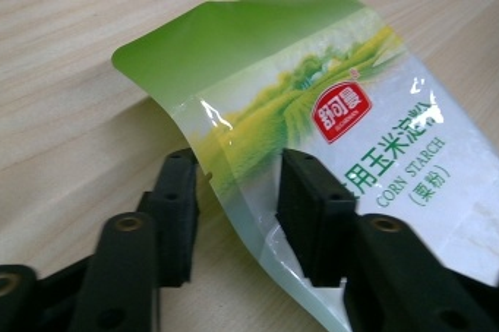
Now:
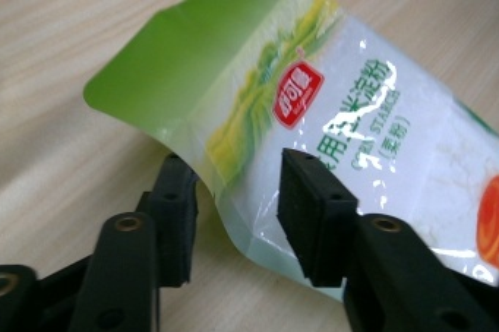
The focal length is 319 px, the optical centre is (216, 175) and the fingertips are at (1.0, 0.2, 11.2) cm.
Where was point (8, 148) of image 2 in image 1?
out of view
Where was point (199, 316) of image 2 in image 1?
out of view
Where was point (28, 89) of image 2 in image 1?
[20, 123]
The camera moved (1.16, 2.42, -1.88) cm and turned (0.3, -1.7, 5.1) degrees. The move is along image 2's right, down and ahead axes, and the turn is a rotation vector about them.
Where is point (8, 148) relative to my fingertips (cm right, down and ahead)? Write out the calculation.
In image 1: out of view, so can't triangulate
Estimated depth ≈ 12.3 cm
Right of the camera = (x - centre x) · depth / focal length = (8 - 216) · 12.3 / 319 = -8.0 cm
Down from the camera = (y - centre y) · depth / focal length = (148 - 175) · 12.3 / 319 = -1.0 cm
Offset = (right, down, depth) - fingertips = (-8.0, -1.0, 12.3) - (1.0, 0.2, 11.2) = (-9.0, -1.2, 1.1) cm
If I closed now, would that point be between the fingertips? no
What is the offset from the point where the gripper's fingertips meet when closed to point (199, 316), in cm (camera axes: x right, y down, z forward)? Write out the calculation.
In image 1: out of view, so can't triangulate
Estimated depth ≈ 12.6 cm
Right of the camera = (x - centre x) · depth / focal length = (199 - 216) · 12.6 / 319 = -0.7 cm
Down from the camera = (y - centre y) · depth / focal length = (316 - 175) · 12.6 / 319 = 5.6 cm
Offset = (right, down, depth) - fingertips = (-0.7, 5.6, 12.6) - (1.0, 0.2, 11.2) = (-1.7, 5.4, 1.4) cm
If I closed now, would that point be between the fingertips? no
